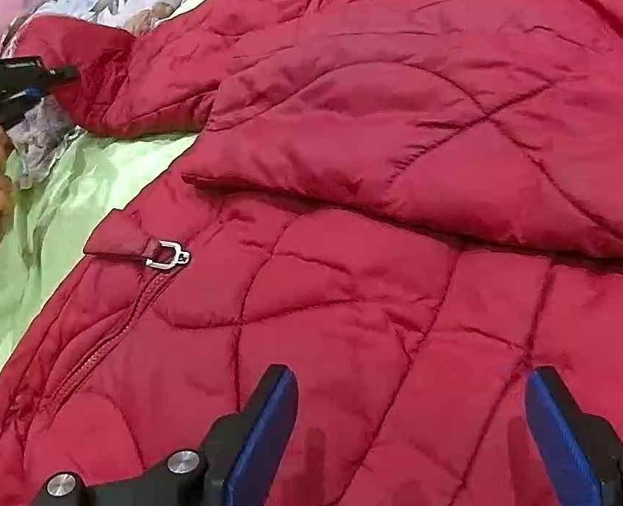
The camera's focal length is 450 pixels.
**At what distance from the camera does the spot at pixel (533, 0) appear?
a. 13.3 inches
b. 7.4 inches
c. 4.1 inches
d. 2.2 inches**
b

**What is the distance between the camera and the spot at pixel (617, 258)?
a. 26.2 inches
b. 5.5 inches
c. 12.0 inches**
b

**In the actual world, the spot at pixel (148, 330) is how far from the spot at pixel (345, 326)?
a. 4.4 inches
b. 2.2 inches
c. 17.9 inches
d. 8.9 inches**
a

**So how far away from us is the spot at pixel (148, 330) in this picture?
a. 4.0 inches
b. 19.3 inches
c. 8.8 inches**
c

**Where along the depth axis is the spot at pixel (611, 109), counting from the camera?
a. 8.5 inches
b. 12.3 inches
c. 5.8 inches**
c

**checking depth order, the spot at pixel (76, 239) or the spot at pixel (345, 326) nearer the camera?
a. the spot at pixel (76, 239)
b. the spot at pixel (345, 326)**
b

